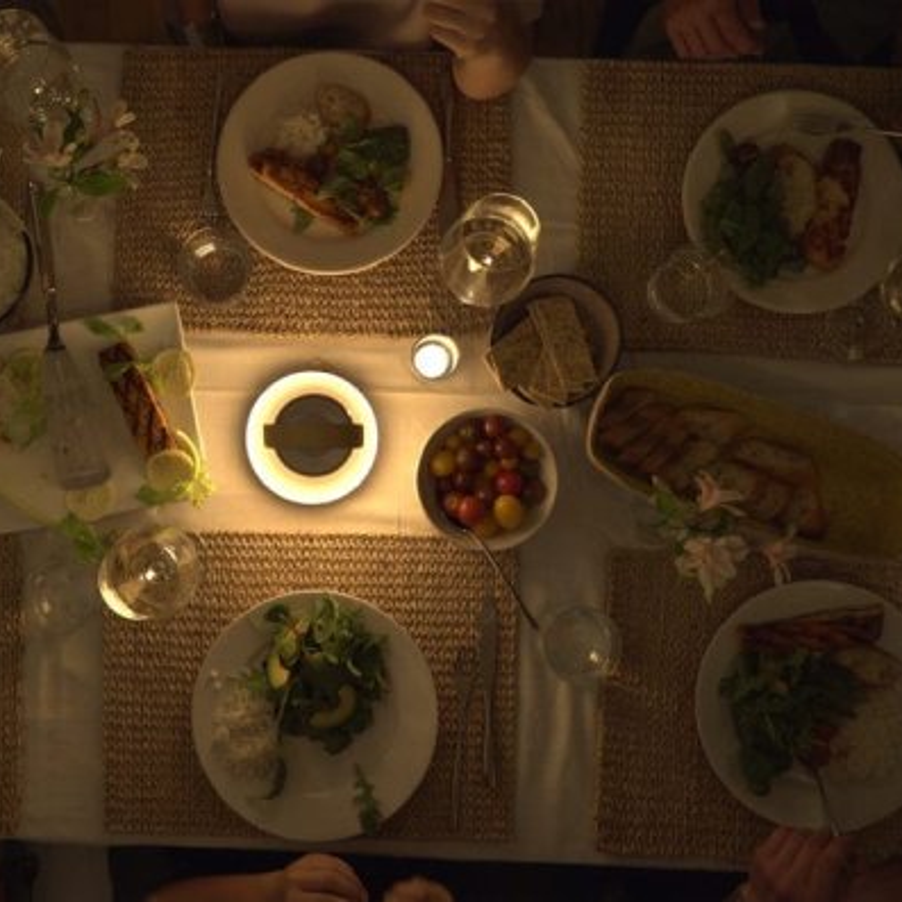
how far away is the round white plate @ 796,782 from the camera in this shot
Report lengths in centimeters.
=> 143.3 cm
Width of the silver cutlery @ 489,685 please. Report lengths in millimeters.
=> 18 mm
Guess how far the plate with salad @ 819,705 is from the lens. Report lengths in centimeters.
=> 141.7 cm
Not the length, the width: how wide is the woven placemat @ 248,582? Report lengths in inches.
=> 18.3 in
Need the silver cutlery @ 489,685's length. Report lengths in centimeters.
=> 21.0 cm
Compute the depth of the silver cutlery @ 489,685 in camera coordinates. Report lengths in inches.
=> 58.1 in
